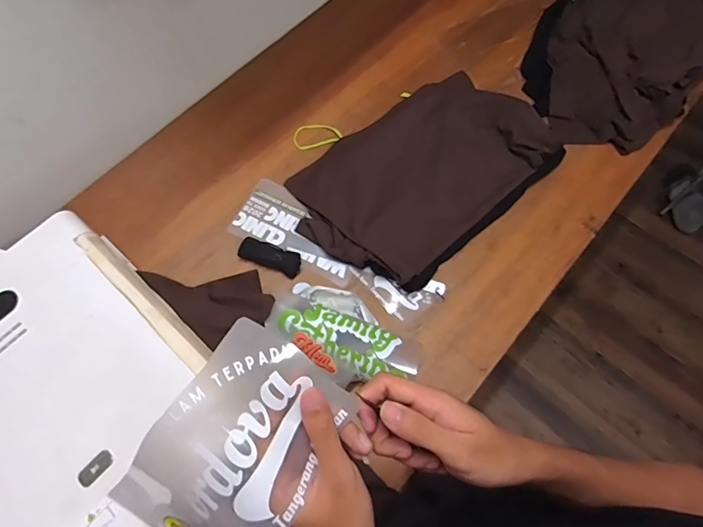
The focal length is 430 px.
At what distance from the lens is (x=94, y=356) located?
2.031 feet

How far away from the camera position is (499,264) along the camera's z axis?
0.88 meters

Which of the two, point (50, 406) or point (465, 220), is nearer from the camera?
point (50, 406)

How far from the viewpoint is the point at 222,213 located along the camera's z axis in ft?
3.08

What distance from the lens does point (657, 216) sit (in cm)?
184.3

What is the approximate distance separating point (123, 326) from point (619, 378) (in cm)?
166.6

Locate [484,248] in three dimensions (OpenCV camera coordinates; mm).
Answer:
(269, -30, 888)

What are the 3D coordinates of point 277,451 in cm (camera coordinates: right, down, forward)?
(-4.9, 12.5, 28.0)

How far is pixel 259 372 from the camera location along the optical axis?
0.911 ft

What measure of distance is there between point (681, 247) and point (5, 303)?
2.24 metres

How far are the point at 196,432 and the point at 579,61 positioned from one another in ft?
3.68

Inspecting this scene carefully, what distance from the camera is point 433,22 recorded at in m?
1.21

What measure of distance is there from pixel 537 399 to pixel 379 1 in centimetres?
138.1

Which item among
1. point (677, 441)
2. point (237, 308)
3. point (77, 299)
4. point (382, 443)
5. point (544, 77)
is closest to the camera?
point (382, 443)

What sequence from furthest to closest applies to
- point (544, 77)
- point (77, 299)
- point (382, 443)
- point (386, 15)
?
1. point (386, 15)
2. point (544, 77)
3. point (77, 299)
4. point (382, 443)

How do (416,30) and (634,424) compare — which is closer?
(416,30)

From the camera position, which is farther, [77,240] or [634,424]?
[634,424]

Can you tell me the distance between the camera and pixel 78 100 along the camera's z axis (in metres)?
0.90

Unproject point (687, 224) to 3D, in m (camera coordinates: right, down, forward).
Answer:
(1.386, -0.159, 1.842)

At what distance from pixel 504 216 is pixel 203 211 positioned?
0.65m

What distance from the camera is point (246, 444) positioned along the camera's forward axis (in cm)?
26.8

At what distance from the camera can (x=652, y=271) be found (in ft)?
5.76

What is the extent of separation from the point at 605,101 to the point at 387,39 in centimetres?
56.5
